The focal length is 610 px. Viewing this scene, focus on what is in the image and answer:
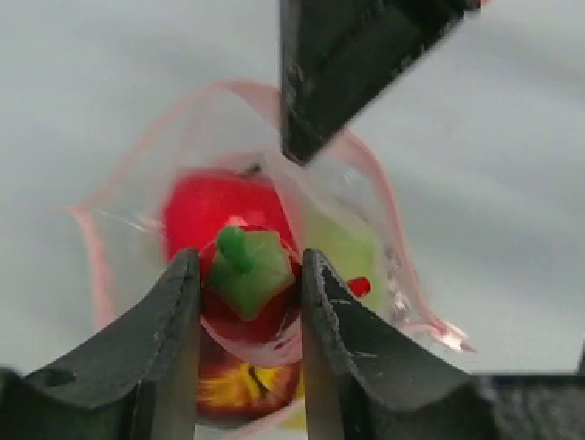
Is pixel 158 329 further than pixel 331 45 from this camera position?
No

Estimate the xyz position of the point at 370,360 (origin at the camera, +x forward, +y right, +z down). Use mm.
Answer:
(83, 10, 19)

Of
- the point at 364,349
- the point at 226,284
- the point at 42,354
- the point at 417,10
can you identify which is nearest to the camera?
the point at 364,349

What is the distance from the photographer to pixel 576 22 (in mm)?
591

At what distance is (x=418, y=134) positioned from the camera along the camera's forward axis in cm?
55.4

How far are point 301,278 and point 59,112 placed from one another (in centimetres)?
49.4

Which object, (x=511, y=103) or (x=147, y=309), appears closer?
(x=147, y=309)

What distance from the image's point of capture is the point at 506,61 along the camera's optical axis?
1.893 feet

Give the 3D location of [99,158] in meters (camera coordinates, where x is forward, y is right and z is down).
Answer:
(0.546, -0.179, -0.058)

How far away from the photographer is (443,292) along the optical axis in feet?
1.67

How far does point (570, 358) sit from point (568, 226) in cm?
11.0

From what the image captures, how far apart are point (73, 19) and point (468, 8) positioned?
500 millimetres

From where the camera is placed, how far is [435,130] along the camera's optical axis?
0.56 meters

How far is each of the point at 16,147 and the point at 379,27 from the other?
0.44 metres

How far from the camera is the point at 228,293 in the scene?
0.13 metres

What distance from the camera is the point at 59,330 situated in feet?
1.63

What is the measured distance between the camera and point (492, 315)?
50.2 cm

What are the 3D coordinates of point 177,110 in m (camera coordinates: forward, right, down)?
(0.561, -0.110, -0.105)

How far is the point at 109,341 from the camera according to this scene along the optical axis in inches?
3.51

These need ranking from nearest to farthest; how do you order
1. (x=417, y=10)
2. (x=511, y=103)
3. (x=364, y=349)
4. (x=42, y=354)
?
(x=364, y=349) < (x=417, y=10) < (x=42, y=354) < (x=511, y=103)

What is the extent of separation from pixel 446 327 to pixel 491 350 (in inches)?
1.59

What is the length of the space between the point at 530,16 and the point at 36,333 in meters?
0.55
